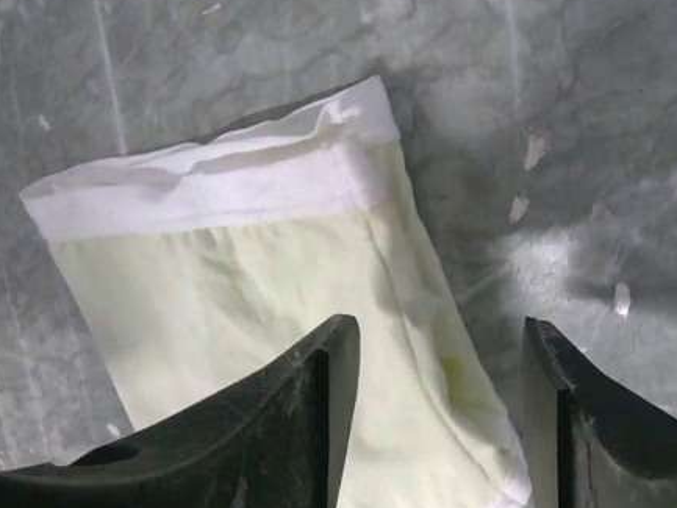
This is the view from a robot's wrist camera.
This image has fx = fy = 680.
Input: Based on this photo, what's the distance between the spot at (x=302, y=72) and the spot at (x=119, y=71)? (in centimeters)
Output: 6.4
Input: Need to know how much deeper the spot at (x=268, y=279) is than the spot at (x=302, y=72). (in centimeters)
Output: 2.7
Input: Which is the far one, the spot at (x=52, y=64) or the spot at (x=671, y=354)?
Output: spot at (x=52, y=64)
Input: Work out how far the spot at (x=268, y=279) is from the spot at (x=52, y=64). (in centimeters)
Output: 9.5
